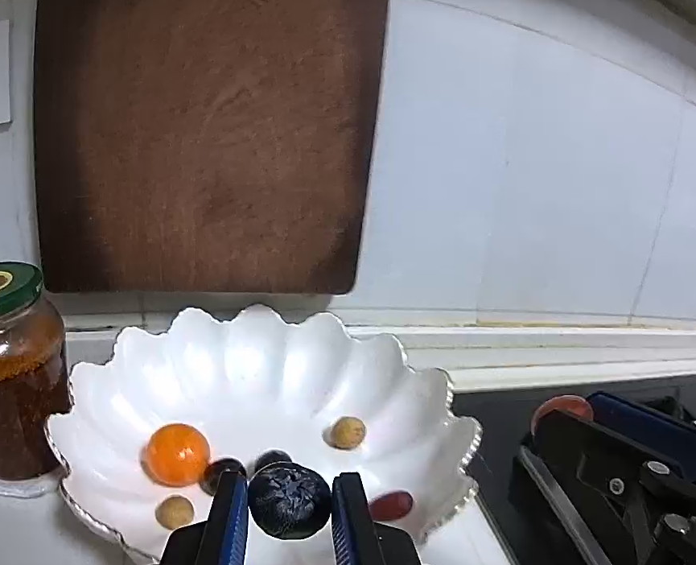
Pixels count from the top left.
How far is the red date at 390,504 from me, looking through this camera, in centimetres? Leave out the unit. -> 29.4
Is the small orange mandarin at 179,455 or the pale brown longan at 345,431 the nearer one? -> small orange mandarin
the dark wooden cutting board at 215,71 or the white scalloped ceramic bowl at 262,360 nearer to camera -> dark wooden cutting board
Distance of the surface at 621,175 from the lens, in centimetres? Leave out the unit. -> 49.6
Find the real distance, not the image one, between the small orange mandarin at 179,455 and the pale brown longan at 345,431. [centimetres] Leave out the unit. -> 12.7
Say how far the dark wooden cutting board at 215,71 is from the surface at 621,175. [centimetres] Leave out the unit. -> 43.7
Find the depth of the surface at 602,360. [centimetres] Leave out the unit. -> 57.9
